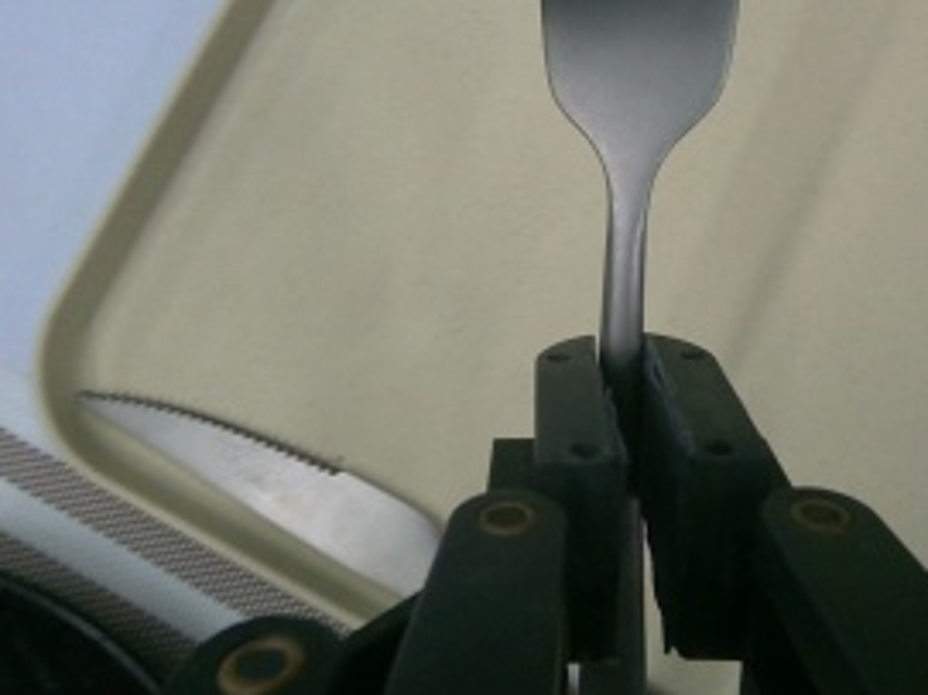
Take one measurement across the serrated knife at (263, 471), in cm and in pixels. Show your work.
Physical size ≈ 1.7 cm
Edges: (246, 506), (277, 445)
Size in pixels = √((277 - 246)² + (506 - 445)²) = 68 px
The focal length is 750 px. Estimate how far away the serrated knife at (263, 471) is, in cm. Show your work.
Depth = focal length × physical size / size in pixels = 750 × 1.7 / 68 = 18.8 cm
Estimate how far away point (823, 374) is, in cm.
19.1
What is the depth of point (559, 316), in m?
0.194
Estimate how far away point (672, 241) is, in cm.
19.6
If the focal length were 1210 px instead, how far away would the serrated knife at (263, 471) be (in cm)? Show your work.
Depth = focal length × physical size / size in pixels = 1210 × 1.7 / 68 = 30.2 cm
